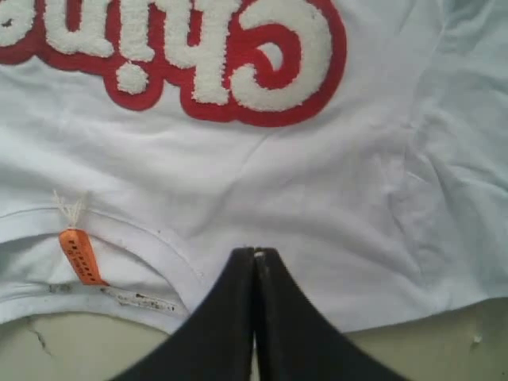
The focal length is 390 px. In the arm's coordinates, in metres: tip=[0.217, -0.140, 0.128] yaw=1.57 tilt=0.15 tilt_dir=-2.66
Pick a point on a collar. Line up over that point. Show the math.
Collar: at (143, 246)
Spot straight below the gripper: (270, 174)
Error right in the image: about -0.089 m
Error up in the image: about -0.054 m
Image right, in the arm's axes = (cos(yaw), sin(yaw)) = (cos(1.57), sin(1.57)) = (0.001, 1.000)
Image up, in the arm's axes = (-sin(yaw), cos(yaw)) = (-1.000, 0.001)
Move = error right * image right + error up * image up = -0.089 * (0.001, 1.000) + (-0.054) * (-1.000, 0.001) = (0.054, -0.089) m
Target = tip + move = (0.217, -0.140) + (0.054, -0.089) = (0.271, -0.229) m
Length of the move = sqrt(0.054^2 + (-0.089)^2) = 0.104 m
Lined up to begin with (within 0.02 m)? 0.104 >= 0.02, so no
